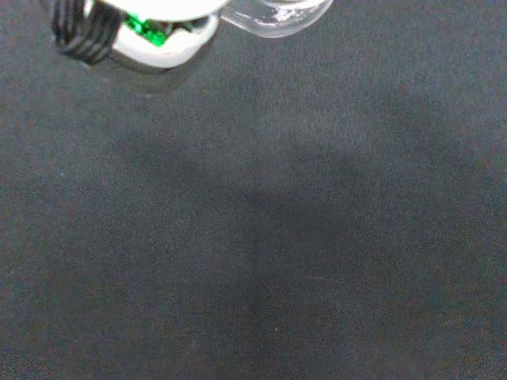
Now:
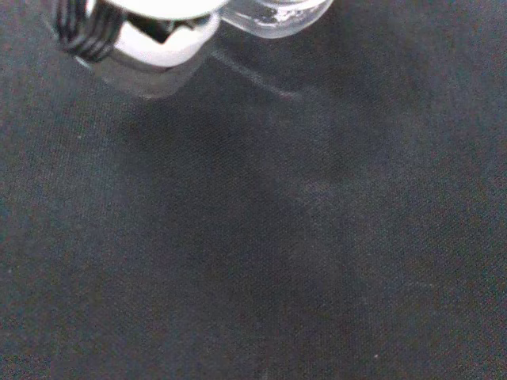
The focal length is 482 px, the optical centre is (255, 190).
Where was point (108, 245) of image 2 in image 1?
[82, 252]
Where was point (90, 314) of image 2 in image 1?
[69, 302]
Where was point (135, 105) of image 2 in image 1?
[103, 148]
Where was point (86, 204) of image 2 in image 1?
[66, 223]
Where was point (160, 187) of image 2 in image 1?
[121, 209]
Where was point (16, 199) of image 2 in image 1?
[15, 220]
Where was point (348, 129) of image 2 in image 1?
[266, 162]
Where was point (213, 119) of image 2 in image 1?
[162, 157]
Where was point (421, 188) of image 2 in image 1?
[319, 206]
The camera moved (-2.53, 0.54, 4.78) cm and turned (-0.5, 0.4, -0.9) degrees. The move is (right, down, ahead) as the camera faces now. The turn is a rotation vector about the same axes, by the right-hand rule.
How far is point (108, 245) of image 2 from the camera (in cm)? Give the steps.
Same point in image 1: (82, 252)
Lens distortion: small
Corrected for the turn = (82, 252) rotated by (0.5, -0.4, 0.9) degrees = (77, 245)
Parallax in x = 77 − 108 = -31 px
Pixels from centre = 77 − 255 = -178 px
Depth = (focal length × move right − pixels from centre × move ahead) / parallax = (482 × (-2.53) − (-178) × 4.78) / (-31) = (-1219.46 − (-850.84)) / (-31) = -368.62 / (-31) = 11.9 cm
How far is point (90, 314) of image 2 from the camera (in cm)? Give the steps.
Same point in image 1: (69, 302)
Lens distortion: small
Corrected for the turn = (69, 302) rotated by (0.5, -0.4, 0.9) degrees = (64, 295)
Parallax in x = 64 − 90 = -26 px
Pixels from centre = 64 − 255 = -191 px
Depth = (focal length × move right − pixels from centre × move ahead) / parallax = (482 × (-2.53) − (-191) × 4.78) / (-26) = (-1219.46 − (-912.98)) / (-26) = -306.48 / (-26) = 11.8 cm
